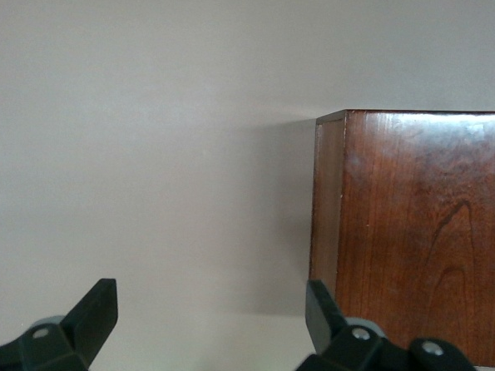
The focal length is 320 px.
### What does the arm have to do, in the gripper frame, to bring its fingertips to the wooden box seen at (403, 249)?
right 23.9 cm, then down 6.0 cm, then forward 25.8 cm

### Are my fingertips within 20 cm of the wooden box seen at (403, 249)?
nope

